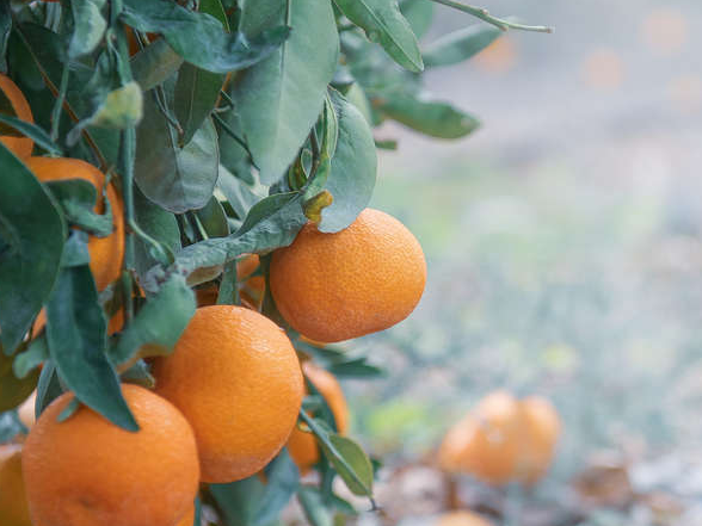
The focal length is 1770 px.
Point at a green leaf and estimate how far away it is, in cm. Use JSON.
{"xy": [291, 63], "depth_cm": 72.8}
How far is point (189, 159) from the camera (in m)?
0.747
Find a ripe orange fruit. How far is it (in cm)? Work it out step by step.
Location: (110, 474)
Edges: (28, 494), (195, 455)
Size in the image = √((195 − 28)² + (494 − 455)²) = 171 px
True size ≈ 6.5 cm
Distance = focal length × true size ÷ size in the image = 1770 × 6.5 ÷ 171 = 67.3 cm
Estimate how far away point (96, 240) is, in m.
0.678
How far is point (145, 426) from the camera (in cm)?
67.2
